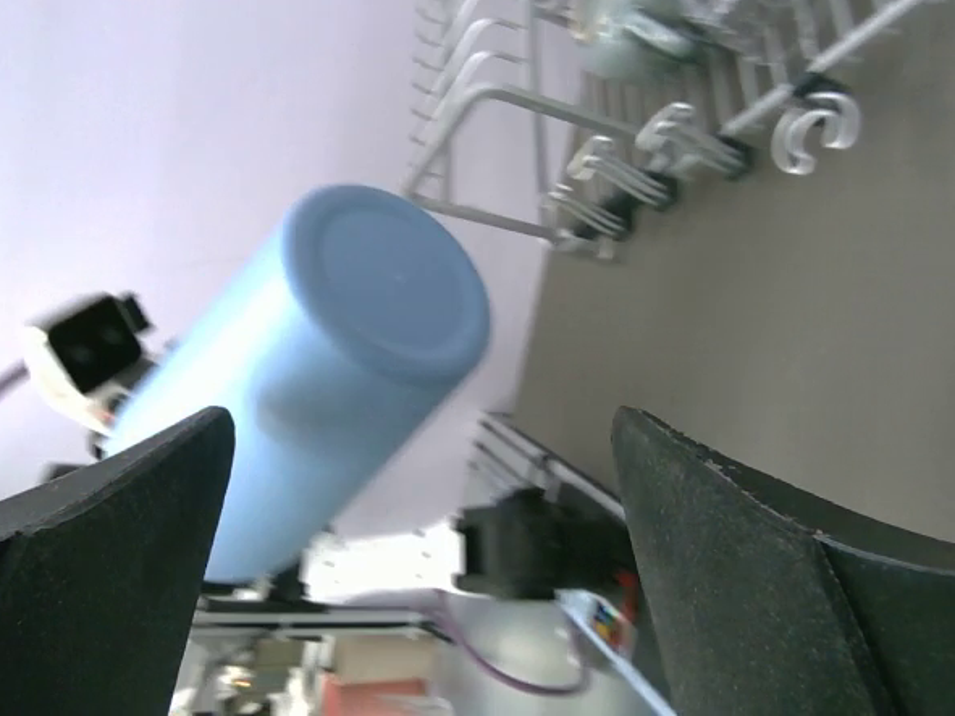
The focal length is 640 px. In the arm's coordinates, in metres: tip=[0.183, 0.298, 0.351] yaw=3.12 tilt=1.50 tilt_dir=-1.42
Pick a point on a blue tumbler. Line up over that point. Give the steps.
Blue tumbler: pixel (353, 320)
Going straight down, the gripper lands at: (422, 419)
Error right in the picture ≈ 0.010 m (measured in the arm's xy plane; from this camera angle, the point appears left of the landing spot)
Error up in the picture ≈ 0.017 m
Picture right, in the arm's axes = (cos(yaw), sin(yaw)) = (cos(3.12), sin(3.12)) = (-1.000, 0.022)
Picture up, in the arm's axes = (-sin(yaw), cos(yaw)) = (-0.022, -1.000)
Move = error right × picture right + error up × picture up = 0.010 × (-1.000, 0.022) + 0.017 × (-0.022, -1.000) = (-0.010, -0.017) m
Target = tip + move = (0.183, 0.298) + (-0.010, -0.017) = (0.173, 0.281) m
Length of the move = √((-0.010)² + (-0.017)²) = 0.01972 m
Lined up before the move (within 0.02 m)? 0.01972 < 0.02, so yes
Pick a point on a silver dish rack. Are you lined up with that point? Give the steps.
Silver dish rack: pixel (643, 141)
Going straight down, the gripper lands at: (422, 419)
Error right in the picture ≈ -0.105 m (measured in the arm's xy plane; from this camera angle, the point appears right of the landing spot)
Error up in the picture ≈ 0.278 m
Picture right, in the arm's axes = (cos(yaw), sin(yaw)) = (cos(3.12), sin(3.12)) = (-1.000, 0.022)
Picture up, in the arm's axes = (-sin(yaw), cos(yaw)) = (-0.022, -1.000)
Move = error right × picture right + error up × picture up = -0.105 × (-1.000, 0.022) + 0.278 × (-0.022, -1.000) = (0.099, -0.280) m
Target = tip + move = (0.183, 0.298) + (0.099, -0.280) = (0.282, 0.018) m
Length of the move = √(0.099² + (-0.280)²) = 0.297 m
Lined up (within 0.02 m)? 0.297 ≥ 0.02, so no
